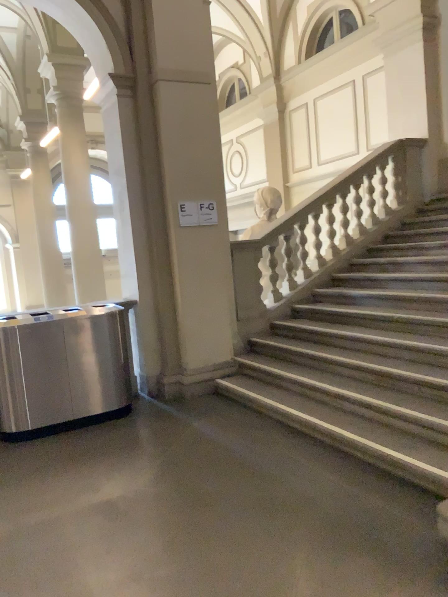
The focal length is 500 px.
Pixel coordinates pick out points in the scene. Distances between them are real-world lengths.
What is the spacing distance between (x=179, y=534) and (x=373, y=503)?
1.05 meters

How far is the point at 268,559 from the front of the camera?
2314 mm

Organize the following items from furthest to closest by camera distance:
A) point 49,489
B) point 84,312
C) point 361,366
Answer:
point 84,312, point 361,366, point 49,489

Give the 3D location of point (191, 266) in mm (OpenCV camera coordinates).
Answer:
(-332, -306, 4957)

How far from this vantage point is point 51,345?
4.25 meters

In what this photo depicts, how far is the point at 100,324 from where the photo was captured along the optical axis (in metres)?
4.45

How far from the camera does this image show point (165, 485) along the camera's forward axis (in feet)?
10.3

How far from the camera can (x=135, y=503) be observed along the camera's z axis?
294cm

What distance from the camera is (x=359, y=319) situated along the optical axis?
490 cm

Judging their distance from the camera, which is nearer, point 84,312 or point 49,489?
point 49,489

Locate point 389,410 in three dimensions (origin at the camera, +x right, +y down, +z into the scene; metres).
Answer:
(1.13, 0.78, 3.42)

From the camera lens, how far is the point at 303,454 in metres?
3.42

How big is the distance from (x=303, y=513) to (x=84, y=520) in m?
1.22

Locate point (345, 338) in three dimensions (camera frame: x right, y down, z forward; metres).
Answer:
(1.12, 0.39, 4.67)

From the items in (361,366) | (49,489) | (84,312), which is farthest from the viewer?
(84,312)

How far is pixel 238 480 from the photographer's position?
3115 mm

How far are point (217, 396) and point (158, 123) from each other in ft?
9.14

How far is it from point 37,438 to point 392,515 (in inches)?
114

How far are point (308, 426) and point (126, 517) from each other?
1501 millimetres

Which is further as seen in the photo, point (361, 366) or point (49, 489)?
point (361, 366)

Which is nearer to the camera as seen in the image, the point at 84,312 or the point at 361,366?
the point at 361,366

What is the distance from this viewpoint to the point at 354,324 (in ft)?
15.9

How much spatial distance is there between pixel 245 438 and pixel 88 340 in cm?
163
